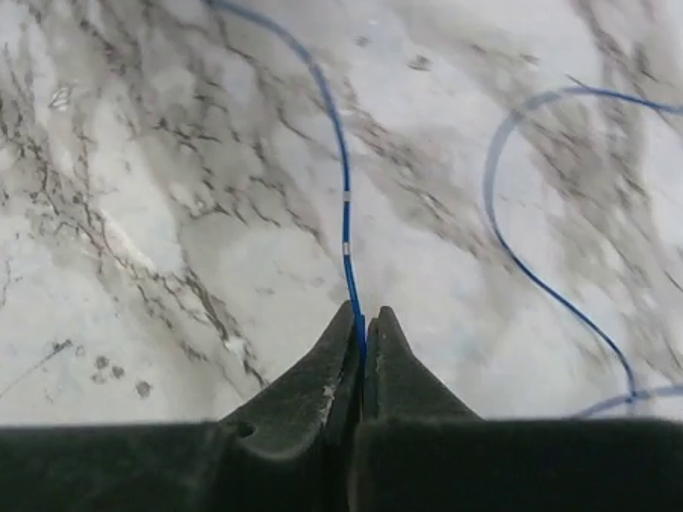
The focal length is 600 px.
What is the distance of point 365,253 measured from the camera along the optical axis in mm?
233

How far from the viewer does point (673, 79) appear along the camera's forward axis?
0.768 feet

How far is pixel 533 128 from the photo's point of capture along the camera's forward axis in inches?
9.26

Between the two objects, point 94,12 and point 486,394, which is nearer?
point 486,394

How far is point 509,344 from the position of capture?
225 mm

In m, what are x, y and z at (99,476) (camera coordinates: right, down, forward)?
(-0.013, 0.012, 0.033)

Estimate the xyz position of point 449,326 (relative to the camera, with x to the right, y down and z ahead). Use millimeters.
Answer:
(42, 27, 227)

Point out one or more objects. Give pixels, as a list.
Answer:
- thin cable (346, 165)

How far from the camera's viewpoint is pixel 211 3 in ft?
0.821

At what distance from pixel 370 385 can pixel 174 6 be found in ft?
0.698

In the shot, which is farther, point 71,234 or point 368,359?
point 71,234

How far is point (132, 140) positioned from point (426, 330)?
13.9 centimetres

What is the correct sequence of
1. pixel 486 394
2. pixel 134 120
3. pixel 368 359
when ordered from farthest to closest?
pixel 134 120 → pixel 486 394 → pixel 368 359

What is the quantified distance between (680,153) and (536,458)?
24.3cm

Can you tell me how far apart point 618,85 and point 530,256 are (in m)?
0.082

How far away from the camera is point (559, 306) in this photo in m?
0.226

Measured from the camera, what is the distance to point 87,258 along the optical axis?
0.239 meters

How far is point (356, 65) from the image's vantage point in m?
0.243
